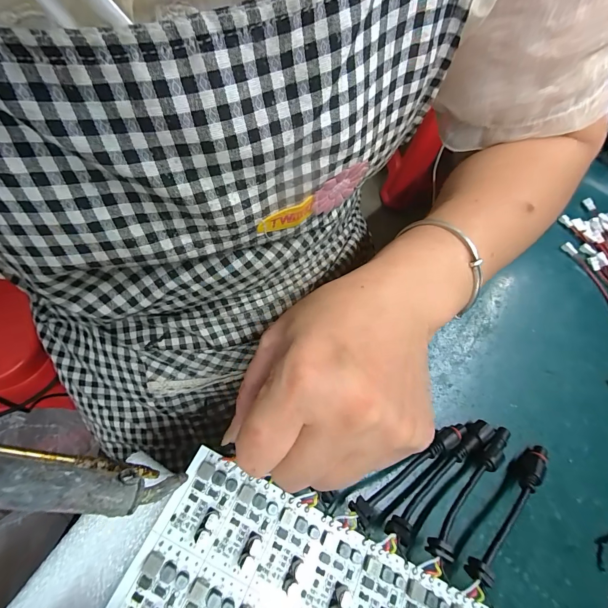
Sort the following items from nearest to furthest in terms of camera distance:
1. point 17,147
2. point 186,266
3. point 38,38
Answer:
point 38,38 < point 17,147 < point 186,266

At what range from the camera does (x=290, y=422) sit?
118 millimetres

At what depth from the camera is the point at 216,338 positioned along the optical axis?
237mm

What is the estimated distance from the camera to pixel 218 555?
0.479 feet

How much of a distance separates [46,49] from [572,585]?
34.6 cm

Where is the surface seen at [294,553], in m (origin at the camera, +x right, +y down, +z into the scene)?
(-0.005, 0.121, 0.151)

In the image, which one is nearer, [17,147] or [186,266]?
[17,147]

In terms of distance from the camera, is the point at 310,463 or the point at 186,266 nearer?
the point at 310,463

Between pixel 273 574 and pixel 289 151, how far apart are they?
19.6cm

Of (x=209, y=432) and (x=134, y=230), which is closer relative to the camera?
(x=134, y=230)

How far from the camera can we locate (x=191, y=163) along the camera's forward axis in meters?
0.131

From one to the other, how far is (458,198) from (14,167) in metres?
0.229

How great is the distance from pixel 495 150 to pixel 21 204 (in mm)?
278

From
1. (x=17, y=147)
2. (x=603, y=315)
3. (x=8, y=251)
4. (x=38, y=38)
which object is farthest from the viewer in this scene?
(x=603, y=315)

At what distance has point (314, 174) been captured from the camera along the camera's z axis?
16.0cm

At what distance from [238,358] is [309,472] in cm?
13.3

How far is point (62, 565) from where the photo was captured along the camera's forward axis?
0.453 ft

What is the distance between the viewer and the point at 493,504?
0.193 m

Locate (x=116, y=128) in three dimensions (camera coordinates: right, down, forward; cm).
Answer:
(-7.0, -6.5, 11.6)

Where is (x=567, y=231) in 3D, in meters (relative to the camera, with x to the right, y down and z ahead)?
(0.256, -0.070, 0.304)

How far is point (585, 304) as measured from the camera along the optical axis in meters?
0.278

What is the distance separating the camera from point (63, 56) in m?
0.100

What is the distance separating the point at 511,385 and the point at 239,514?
0.206 meters
